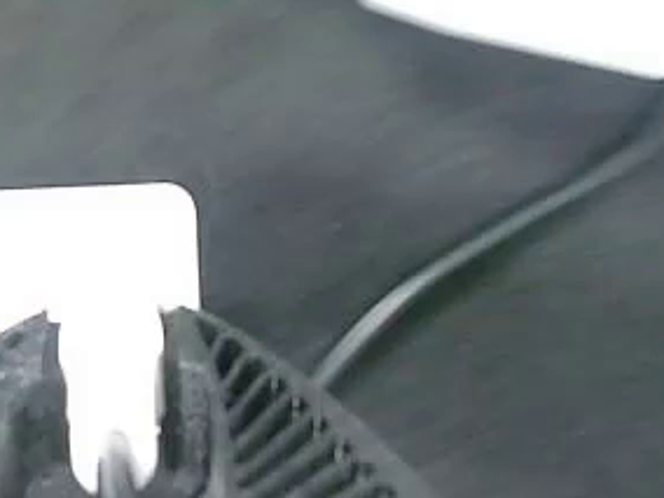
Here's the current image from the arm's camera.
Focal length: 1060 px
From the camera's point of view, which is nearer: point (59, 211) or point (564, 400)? point (59, 211)
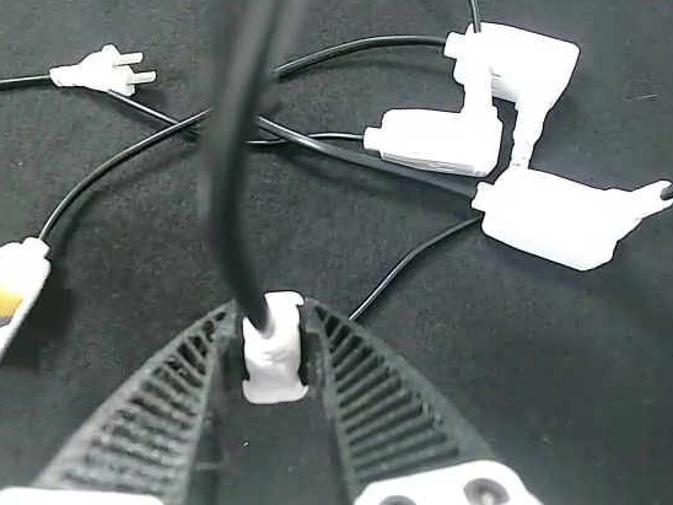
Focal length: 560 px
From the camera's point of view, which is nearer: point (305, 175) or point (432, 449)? point (432, 449)
